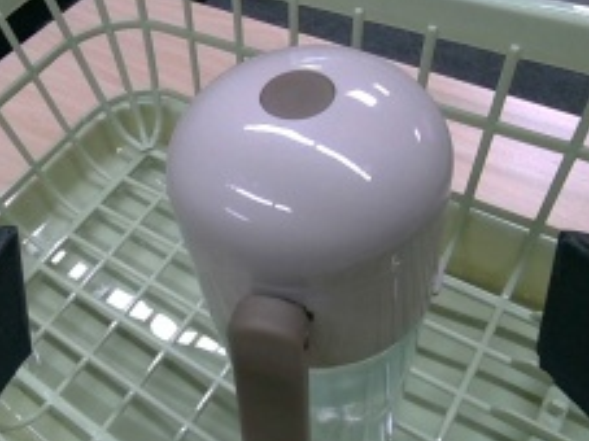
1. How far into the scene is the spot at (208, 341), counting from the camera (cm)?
26.8 centimeters.
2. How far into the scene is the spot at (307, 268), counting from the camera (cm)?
10.2 centimeters.
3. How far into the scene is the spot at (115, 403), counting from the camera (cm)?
25.2 centimeters.
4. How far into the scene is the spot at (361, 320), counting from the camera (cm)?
11.7 centimeters.
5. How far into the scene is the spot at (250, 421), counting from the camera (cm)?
11.3 centimeters.
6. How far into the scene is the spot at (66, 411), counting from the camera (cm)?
23.9 centimeters.
